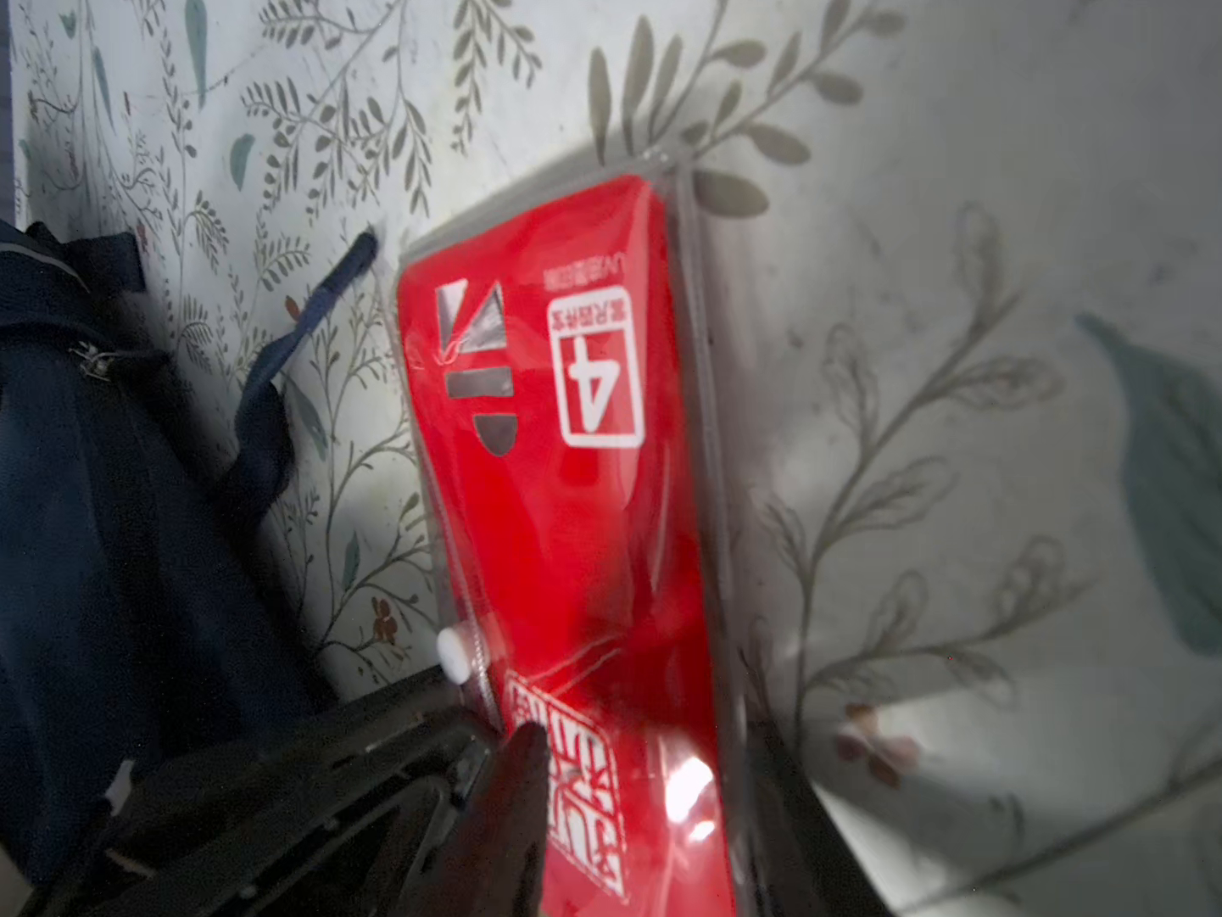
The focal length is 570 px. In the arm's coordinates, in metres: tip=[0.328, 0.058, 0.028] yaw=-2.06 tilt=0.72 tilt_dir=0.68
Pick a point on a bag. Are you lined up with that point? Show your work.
Bag: at (39, 511)
Where the gripper would land if lowered vertically: (653, 743)
Gap right in the image ≈ -0.222 m
Gap up in the image ≈ 0.004 m
Image right, in the arm's axes = (cos(yaw), sin(yaw)) = (cos(-2.06), sin(-2.06)) = (-0.470, -0.883)
Image up, in the arm's axes = (-sin(yaw), cos(yaw)) = (0.883, -0.470)
Move = gap right × image right + gap up × image up = -0.222 × (-0.470, -0.883) + 0.004 × (0.883, -0.470) = (0.108, 0.194) m
New position = tip + move = (0.328, 0.058) + (0.108, 0.194) = (0.436, 0.252) m
Distance to move = √(0.108² + 0.194²) = 0.222 m
Lined up (within 0.02 m)? 0.222 ≥ 0.02, so no
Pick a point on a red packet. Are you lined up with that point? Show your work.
Red packet: at (536, 310)
Where the gripper would land if lowered vertically: (653, 743)
Gap right in the image ≈ -0.022 m
Gap up in the image ≈ 0.067 m
Image right, in the arm's axes = (cos(yaw), sin(yaw)) = (cos(-2.06), sin(-2.06)) = (-0.470, -0.883)
Image up, in the arm's axes = (-sin(yaw), cos(yaw)) = (0.883, -0.470)
Move = gap right × image right + gap up × image up = -0.022 × (-0.470, -0.883) + 0.067 × (0.883, -0.470) = (0.070, -0.012) m
New position = tip + move = (0.328, 0.058) + (0.070, -0.012) = (0.398, 0.046) m
Distance to move = √(0.070² + (-0.012)²) = 0.071 m
Lined up (within 0.02 m)? 0.071 ≥ 0.02, so no
